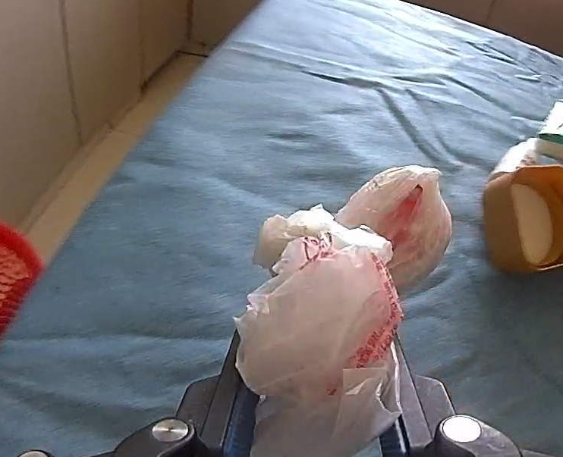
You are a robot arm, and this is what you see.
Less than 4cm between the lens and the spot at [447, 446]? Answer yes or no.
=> no
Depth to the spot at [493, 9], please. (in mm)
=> About 1332mm from the camera.
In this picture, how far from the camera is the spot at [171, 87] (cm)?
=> Depth: 161.4cm.
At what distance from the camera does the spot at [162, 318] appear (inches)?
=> 8.4in.
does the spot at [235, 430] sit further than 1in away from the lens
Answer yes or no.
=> yes
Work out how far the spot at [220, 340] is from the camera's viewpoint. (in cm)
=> 21.0cm.
